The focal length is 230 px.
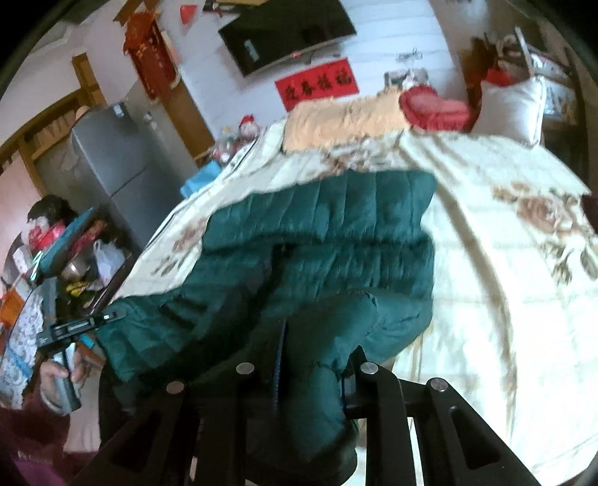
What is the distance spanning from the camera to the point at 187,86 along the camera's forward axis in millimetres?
1195

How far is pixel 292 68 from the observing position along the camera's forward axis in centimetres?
101.3

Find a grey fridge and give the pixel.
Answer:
(112, 157)

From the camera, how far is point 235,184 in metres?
0.91

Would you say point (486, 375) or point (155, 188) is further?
point (155, 188)

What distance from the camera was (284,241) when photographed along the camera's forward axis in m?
0.35

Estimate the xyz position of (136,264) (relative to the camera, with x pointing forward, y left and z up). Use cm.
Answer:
(71.9, 62.8, 0.3)

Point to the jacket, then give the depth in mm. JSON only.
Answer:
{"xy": [336, 243], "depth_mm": 315}

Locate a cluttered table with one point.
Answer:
(56, 243)

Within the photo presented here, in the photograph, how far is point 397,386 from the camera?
68 millimetres

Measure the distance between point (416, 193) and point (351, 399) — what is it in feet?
1.02

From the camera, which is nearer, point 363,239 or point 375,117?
point 363,239

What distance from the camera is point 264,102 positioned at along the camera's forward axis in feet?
4.03

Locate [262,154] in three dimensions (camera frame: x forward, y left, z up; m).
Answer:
(1.098, 0.204, 0.583)

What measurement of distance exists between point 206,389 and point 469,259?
31.3cm

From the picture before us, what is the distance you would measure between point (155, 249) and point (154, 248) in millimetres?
34

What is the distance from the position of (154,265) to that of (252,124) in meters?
1.14

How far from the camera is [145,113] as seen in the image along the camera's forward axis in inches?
55.63

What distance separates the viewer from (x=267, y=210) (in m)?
0.38

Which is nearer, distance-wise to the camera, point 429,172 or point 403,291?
point 403,291
